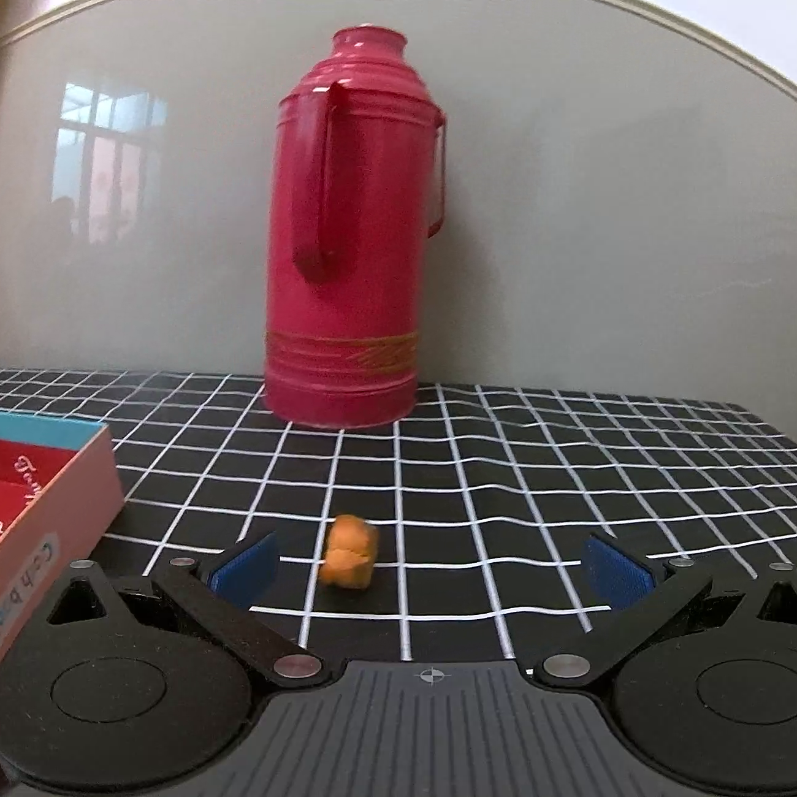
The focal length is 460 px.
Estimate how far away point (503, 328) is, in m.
0.515
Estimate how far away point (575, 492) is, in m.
0.326
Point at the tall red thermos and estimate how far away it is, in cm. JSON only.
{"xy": [353, 258], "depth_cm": 33.0}
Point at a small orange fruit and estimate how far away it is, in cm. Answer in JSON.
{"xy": [349, 558], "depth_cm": 20.6}
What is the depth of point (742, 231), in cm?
49.0
